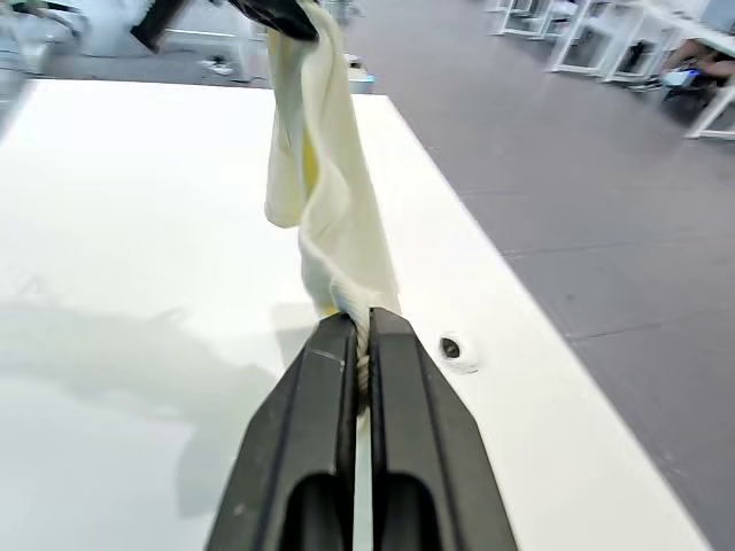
**is the camera less than 8 cm away from the surface at (326, 108)
Return JSON.**
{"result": false}

**The surface at (192, 521) vs the surface at (125, 354): is the first one nearer the camera? Return JSON.**
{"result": true}

**Give the depth of the surface at (53, 405) relative to the camera. I need it in centimetres. Return JSON.**
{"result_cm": 29.7}

